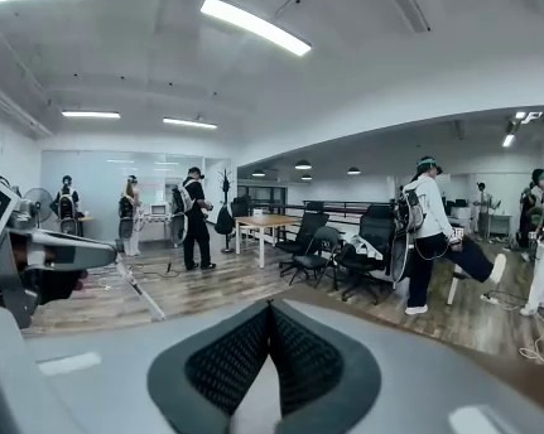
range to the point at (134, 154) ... 4.2 meters
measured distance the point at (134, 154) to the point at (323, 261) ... 5.1 meters
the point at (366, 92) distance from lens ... 2.4 meters
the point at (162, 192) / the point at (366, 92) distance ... 5.1 meters
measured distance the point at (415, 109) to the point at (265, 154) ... 3.4 meters
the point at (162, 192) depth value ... 4.7 meters
